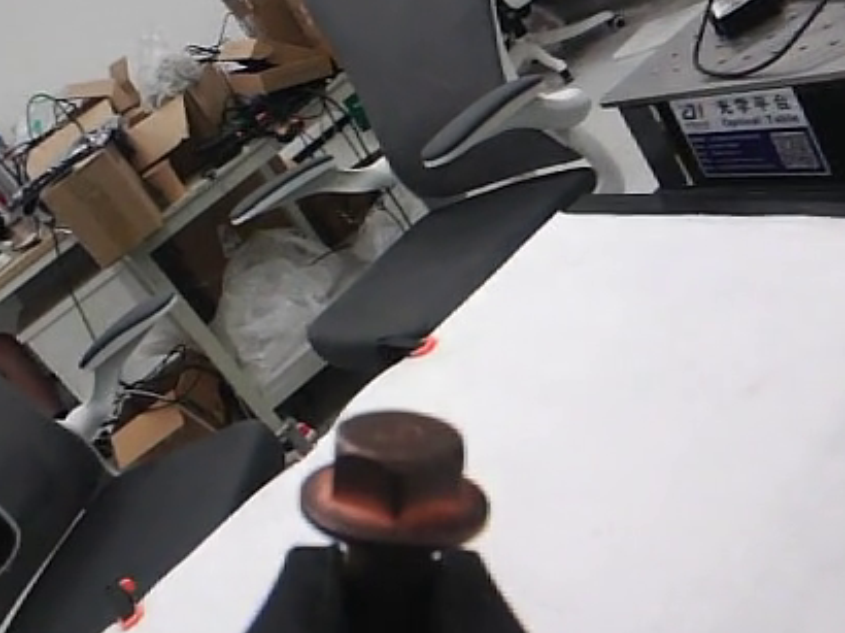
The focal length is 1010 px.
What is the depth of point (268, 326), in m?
2.69
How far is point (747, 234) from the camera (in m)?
0.63
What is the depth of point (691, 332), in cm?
57.8
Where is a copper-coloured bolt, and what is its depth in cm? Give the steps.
Location: (394, 487)
Endpoints: (316, 472), (474, 484)
Span in pixels = sqrt((474 - 316)**2 + (484 - 472)**2) = 158 px
Actual span ~ 1.6 cm
Depth = focal length * actual span / span in pixels = 1010 * 1.6 / 158 = 10.2 cm
